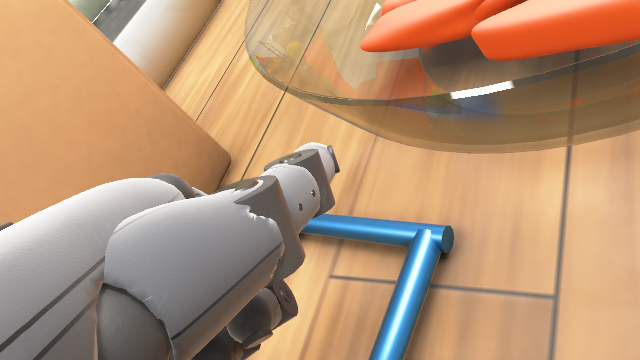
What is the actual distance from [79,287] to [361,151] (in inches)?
10.18

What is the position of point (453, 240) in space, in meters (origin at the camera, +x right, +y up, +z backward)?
(0.068, -0.031, -0.238)

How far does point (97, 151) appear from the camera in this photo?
0.310 metres

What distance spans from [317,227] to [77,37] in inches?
7.80

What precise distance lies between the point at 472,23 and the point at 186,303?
248 millimetres

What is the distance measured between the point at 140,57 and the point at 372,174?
0.414 meters

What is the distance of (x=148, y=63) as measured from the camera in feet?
1.956

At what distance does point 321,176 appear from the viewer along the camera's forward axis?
0.146 metres

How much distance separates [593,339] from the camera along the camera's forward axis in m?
0.181

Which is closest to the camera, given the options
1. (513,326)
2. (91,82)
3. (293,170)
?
(293,170)

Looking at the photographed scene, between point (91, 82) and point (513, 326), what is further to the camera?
point (91, 82)

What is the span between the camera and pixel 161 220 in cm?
9.4

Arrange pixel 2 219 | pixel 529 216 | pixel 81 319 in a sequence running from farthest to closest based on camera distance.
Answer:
pixel 2 219
pixel 529 216
pixel 81 319

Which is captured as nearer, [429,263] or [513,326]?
[513,326]

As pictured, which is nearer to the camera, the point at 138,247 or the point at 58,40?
the point at 138,247

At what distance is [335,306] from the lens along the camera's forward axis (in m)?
0.256

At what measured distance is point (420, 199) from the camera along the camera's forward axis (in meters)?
0.268

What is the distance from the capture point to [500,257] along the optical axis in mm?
221

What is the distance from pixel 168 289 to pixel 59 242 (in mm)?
20

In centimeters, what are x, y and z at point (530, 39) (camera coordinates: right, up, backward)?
(10.5, 7.0, -23.5)

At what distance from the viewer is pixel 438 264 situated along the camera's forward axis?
23.7 centimetres

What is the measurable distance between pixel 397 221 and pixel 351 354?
0.234 feet

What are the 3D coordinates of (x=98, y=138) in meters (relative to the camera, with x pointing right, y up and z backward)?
(-0.147, 0.027, -0.311)
